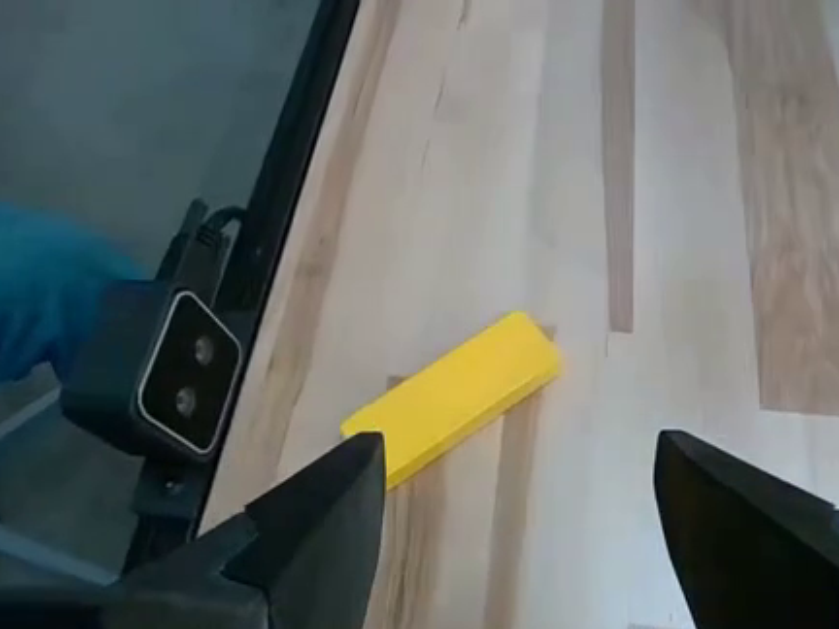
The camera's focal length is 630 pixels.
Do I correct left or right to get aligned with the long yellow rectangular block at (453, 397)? Relative to my fingers, the long yellow rectangular block at (453, 397) is on my left.
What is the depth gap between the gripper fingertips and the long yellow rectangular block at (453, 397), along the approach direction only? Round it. The forward distance from the fingertips along the tool axis to the long yellow rectangular block at (453, 397) is 10 cm.
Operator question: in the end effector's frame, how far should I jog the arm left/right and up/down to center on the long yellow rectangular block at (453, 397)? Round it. To center the long yellow rectangular block at (453, 397) on the tool axis, the gripper moves 1 cm left and 3 cm down.
